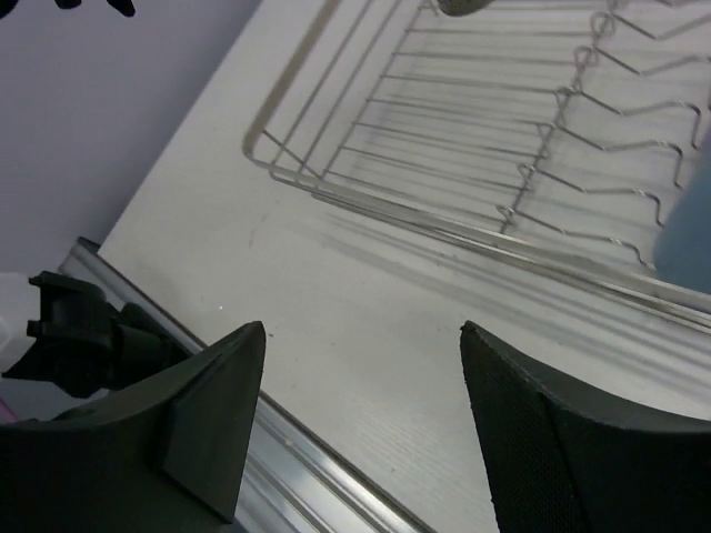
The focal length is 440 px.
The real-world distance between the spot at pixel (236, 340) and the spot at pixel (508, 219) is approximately 28 cm.
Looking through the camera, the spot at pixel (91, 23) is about 55 cm away.
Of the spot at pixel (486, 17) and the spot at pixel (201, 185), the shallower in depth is the spot at pixel (486, 17).
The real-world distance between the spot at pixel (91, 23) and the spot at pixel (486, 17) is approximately 48 cm.
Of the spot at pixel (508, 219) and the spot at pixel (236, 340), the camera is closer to the spot at pixel (236, 340).
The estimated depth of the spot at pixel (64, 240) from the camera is 62 cm.
